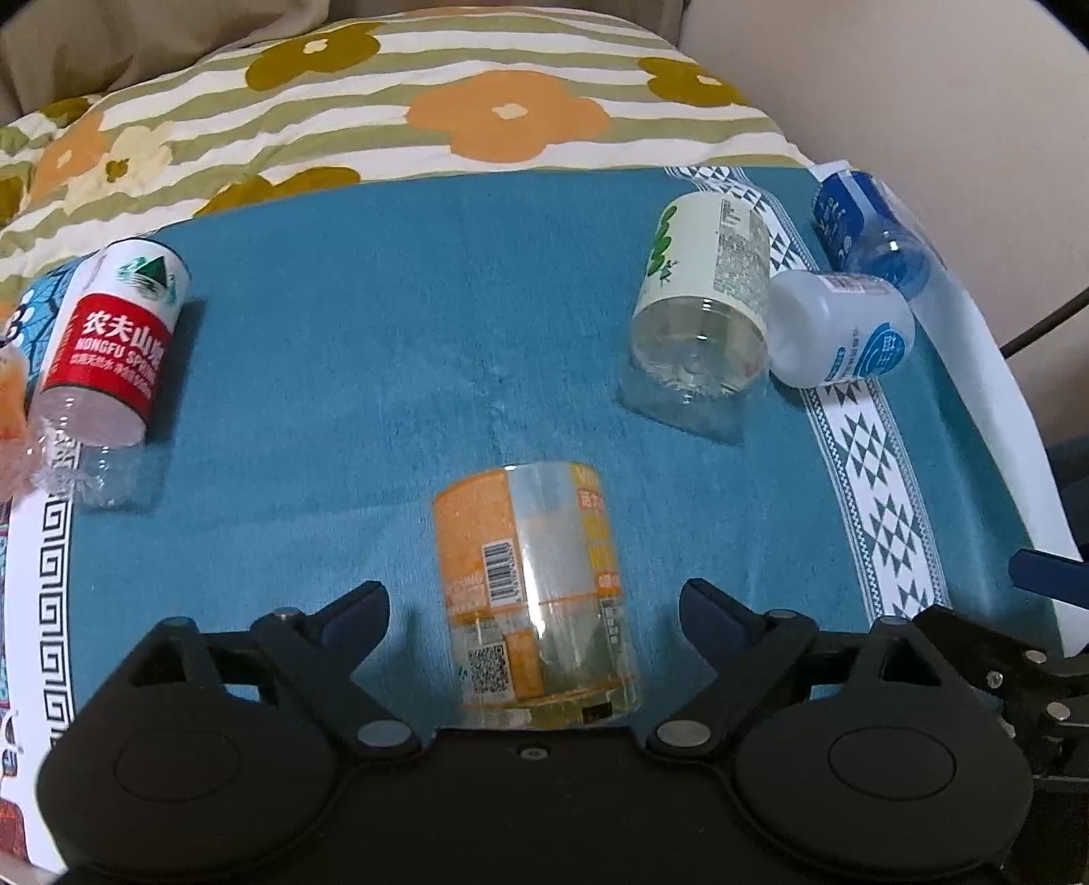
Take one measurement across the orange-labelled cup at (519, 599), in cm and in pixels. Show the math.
Physical span ≈ 5.2 cm
Edges: (445, 611), (621, 583)
Span in the image = √((621 - 445)² + (611 - 583)²) = 178 px
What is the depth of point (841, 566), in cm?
21.1
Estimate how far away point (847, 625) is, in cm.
20.0
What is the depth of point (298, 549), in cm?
18.9
